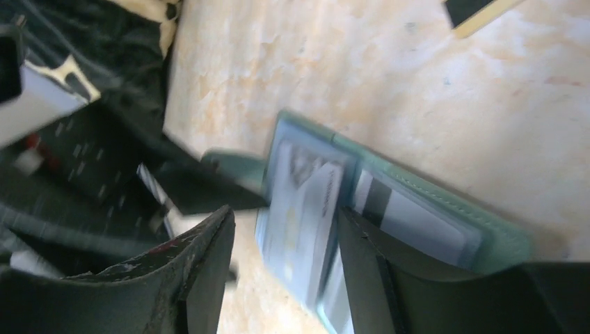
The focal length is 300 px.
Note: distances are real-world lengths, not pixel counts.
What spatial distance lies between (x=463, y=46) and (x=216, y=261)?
120 millimetres

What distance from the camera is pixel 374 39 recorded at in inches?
5.68

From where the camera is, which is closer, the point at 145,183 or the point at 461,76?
the point at 461,76

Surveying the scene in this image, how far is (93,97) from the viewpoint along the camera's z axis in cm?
43.0

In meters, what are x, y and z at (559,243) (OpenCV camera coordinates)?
(0.079, 0.022, 0.089)

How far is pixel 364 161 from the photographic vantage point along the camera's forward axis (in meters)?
0.147

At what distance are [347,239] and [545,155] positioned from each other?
0.237 feet

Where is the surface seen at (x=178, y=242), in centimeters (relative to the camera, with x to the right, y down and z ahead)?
(-3.7, 2.3, 9.6)

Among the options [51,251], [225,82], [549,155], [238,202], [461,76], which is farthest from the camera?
[225,82]

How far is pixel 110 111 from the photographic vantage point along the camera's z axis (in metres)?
0.183

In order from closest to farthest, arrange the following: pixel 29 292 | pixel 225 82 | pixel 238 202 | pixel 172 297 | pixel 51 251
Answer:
pixel 29 292
pixel 172 297
pixel 51 251
pixel 238 202
pixel 225 82

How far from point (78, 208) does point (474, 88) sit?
0.590ft

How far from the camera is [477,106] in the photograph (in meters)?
0.107

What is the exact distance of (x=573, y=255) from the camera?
86 millimetres

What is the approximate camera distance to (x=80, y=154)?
171mm

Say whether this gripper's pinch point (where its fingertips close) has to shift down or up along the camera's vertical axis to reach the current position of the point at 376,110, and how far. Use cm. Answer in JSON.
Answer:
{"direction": "up", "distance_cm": 4.9}

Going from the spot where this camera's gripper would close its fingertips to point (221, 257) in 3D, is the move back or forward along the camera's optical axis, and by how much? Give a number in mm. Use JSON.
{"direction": "back", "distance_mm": 32}

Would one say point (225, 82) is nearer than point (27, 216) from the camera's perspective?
No

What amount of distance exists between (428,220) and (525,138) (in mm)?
43

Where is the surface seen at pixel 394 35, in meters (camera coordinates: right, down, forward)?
(0.045, -0.060, 0.135)

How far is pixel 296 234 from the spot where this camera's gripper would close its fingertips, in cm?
3.3

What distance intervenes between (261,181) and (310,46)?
0.321 feet

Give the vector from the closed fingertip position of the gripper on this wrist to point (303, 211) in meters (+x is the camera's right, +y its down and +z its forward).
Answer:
(0.009, 0.004, 0.021)

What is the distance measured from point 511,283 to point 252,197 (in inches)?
6.58

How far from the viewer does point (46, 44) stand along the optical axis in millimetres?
370

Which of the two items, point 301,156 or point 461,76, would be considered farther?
point 301,156

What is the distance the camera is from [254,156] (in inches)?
9.69
